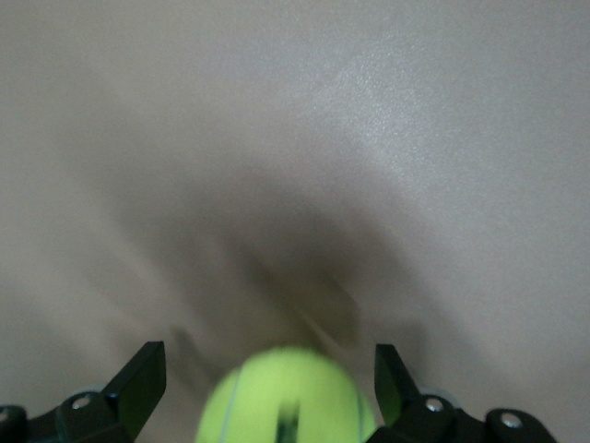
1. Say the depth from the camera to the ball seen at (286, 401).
Roughly 11.7 centimeters from the viewpoint.
